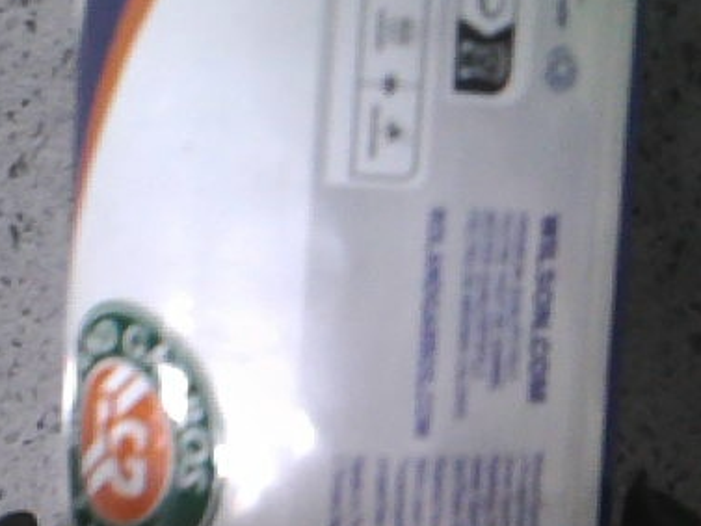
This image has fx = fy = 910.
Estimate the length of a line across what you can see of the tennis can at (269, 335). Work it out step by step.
Physical size ~ 6.0 cm
Edge pixels: (68, 325), (610, 353)
Size in the image = sqrt((610 - 68)**2 + (353 - 325)**2) = 543 px
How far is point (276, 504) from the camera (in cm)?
9.1
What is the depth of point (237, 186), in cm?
9.0
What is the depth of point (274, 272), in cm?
9.0
